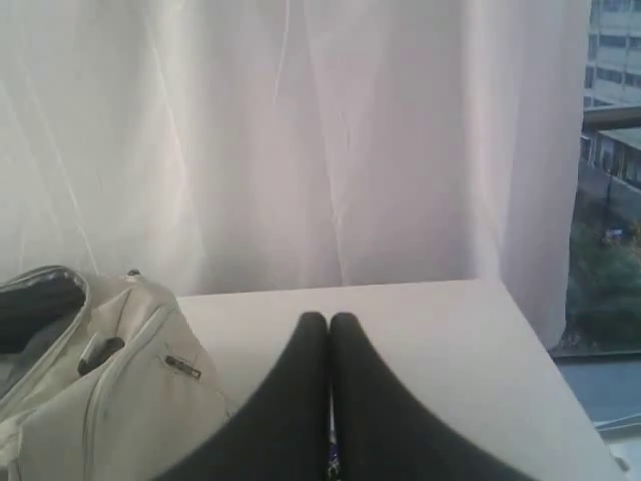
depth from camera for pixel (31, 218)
90.4 centimeters
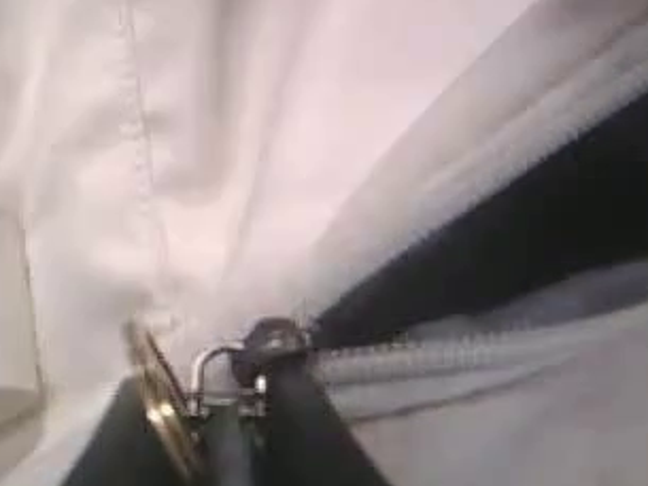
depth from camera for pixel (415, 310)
17.2 centimeters
